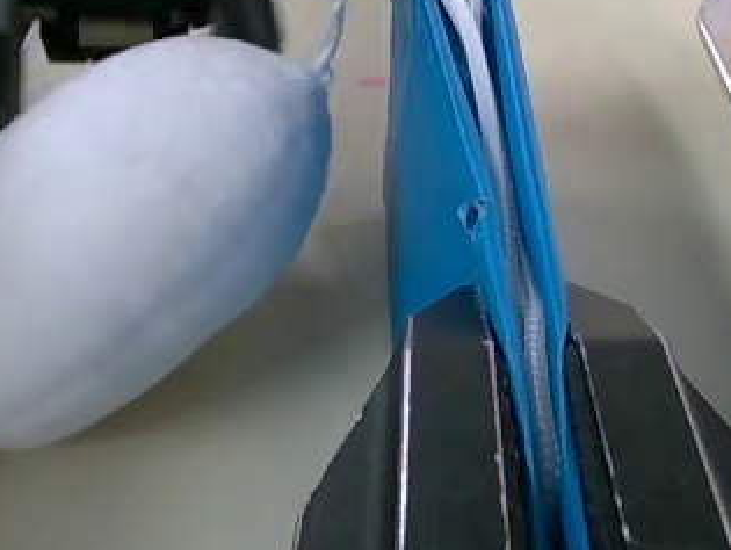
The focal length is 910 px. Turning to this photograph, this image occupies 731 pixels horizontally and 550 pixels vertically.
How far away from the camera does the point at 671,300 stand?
0.19 m

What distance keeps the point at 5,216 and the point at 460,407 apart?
110 millimetres

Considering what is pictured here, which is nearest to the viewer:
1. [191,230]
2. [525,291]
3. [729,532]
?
[729,532]

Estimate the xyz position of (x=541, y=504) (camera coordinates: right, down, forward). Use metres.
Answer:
(0.013, 0.017, 0.068)

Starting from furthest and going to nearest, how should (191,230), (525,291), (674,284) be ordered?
(674,284) > (191,230) > (525,291)

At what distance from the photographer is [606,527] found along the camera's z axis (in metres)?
0.06

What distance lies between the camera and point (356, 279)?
20.4 centimetres

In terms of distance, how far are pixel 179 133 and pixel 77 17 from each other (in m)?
0.10

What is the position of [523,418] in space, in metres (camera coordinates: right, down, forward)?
(0.012, 0.011, 0.071)

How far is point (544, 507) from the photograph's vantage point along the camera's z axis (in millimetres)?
67

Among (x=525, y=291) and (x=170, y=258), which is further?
(x=170, y=258)

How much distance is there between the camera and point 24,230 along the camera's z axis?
0.15 meters

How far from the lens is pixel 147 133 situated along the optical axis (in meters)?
0.15

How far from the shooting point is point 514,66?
10.8 cm

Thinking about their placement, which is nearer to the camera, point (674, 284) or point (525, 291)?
point (525, 291)

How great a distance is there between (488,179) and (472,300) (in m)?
0.01

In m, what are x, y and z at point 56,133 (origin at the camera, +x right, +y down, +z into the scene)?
(-0.052, -0.024, 0.157)

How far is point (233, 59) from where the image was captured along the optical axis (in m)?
0.16

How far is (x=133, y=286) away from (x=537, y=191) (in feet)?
0.28

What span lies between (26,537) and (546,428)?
12.6 cm

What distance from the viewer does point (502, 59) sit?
0.361 ft

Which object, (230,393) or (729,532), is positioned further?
(230,393)

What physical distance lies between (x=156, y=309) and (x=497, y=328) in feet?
0.30
